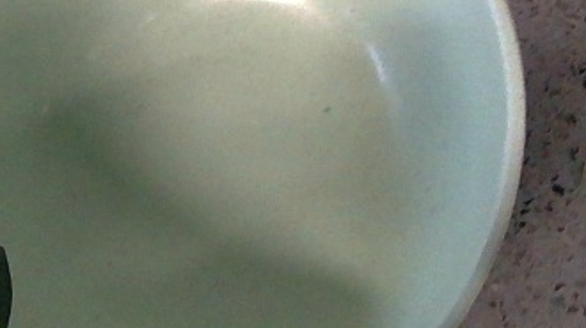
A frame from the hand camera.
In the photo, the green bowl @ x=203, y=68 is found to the left of the gripper.
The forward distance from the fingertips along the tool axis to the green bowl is 9 centimetres.
